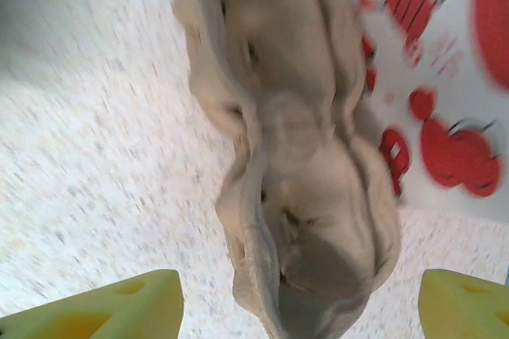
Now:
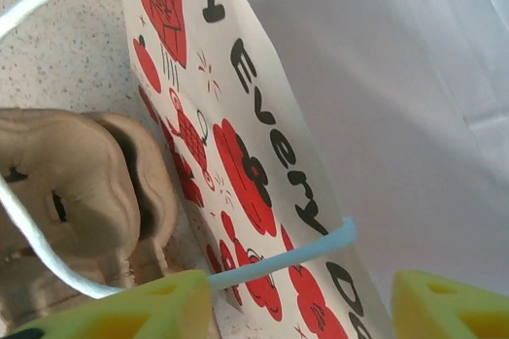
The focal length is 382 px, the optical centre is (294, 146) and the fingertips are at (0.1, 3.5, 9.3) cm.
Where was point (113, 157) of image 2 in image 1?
[316, 14]
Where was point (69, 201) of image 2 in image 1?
[264, 51]
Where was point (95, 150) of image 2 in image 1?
[302, 0]
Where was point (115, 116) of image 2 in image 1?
out of view
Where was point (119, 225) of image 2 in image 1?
[321, 79]
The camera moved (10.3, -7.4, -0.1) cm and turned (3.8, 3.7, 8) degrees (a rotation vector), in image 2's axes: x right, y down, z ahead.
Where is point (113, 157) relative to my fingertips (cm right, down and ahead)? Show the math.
Same point in image 1: (316, 14)
Lens distortion: small
Corrected for the turn = (316, 14) rotated by (-3.8, -3.7, -8) degrees = (275, 42)
Shift in x = 275 - 113 = 162 px
Pixels from centre = 275 - 294 = -19 px
Depth = (focal length * move right - pixels from centre * move ahead) / shift = (382 * 10.3 - (-19) * (-0.1)) / 162 = (3934.6 - 1.9) / 162 = 3932.7 / 162 = 24.3 cm
Right of the camera ~ -11.7 cm
Down from the camera ~ 0.7 cm
From the fingertips = (right, down, depth) - fingertips = (-11.7, 0.7, 24.3) - (0.1, 3.5, 9.3) = (-11.8, -2.8, 15.0) cm
Would closing now pinch that exact spot? no
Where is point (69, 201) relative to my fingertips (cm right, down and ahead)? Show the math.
Same point in image 1: (264, 51)
Lens distortion: small
Corrected for the turn = (264, 51) rotated by (-3.8, -3.7, -8) degrees = (229, 84)
Shift in x = 229 - 69 = 160 px
Pixels from centre = 229 - 294 = -65 px
Depth = (focal length * move right - pixels from centre * move ahead) / shift = (382 * 10.3 - (-65) * (-0.1)) / 160 = (3934.6 - 6.5) / 160 = 3928.1 / 160 = 24.6 cm
Right of the camera ~ -14.7 cm
Down from the camera ~ 3.6 cm
From the fingertips = (right, down, depth) - fingertips = (-14.7, 3.6, 24.6) - (0.1, 3.5, 9.3) = (-14.8, 0.1, 15.3) cm
Would closing now pinch that exact spot? no
